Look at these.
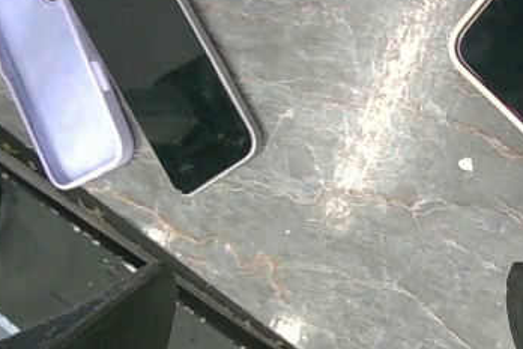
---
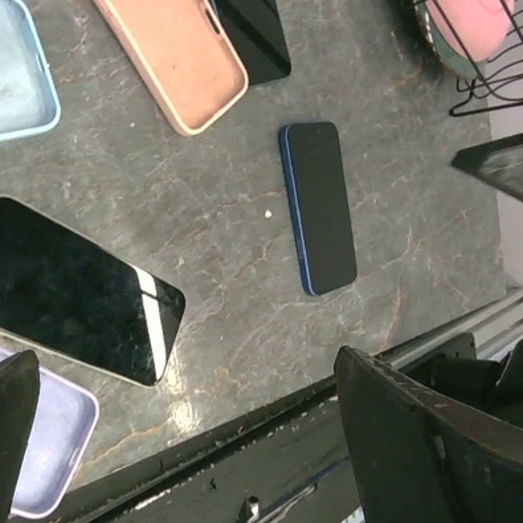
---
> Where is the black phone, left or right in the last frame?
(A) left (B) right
A
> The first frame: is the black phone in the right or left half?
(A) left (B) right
A
